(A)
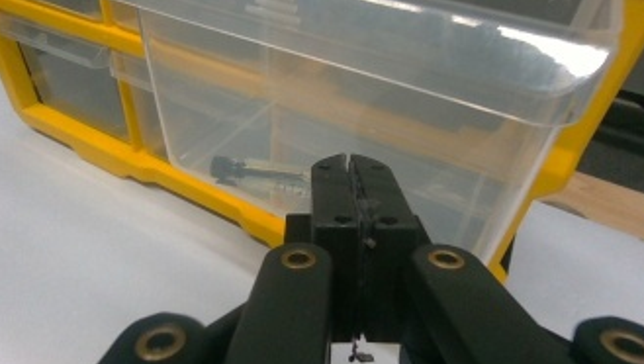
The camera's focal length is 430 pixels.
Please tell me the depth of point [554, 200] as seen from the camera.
373 mm
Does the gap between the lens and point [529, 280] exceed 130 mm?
Yes
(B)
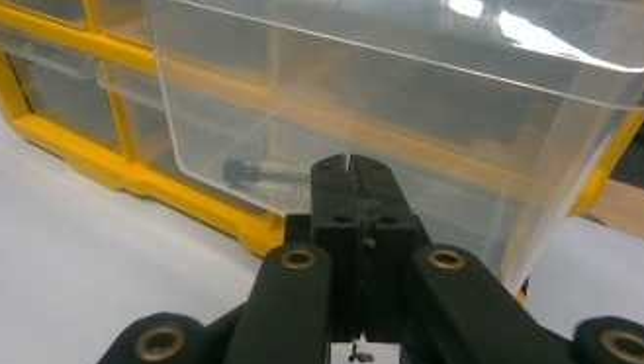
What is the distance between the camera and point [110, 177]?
300 mm
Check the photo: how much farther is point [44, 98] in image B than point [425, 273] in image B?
242 mm
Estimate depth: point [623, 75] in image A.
142 mm
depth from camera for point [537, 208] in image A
338 mm
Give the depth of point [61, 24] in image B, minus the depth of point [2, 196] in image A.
-54 mm
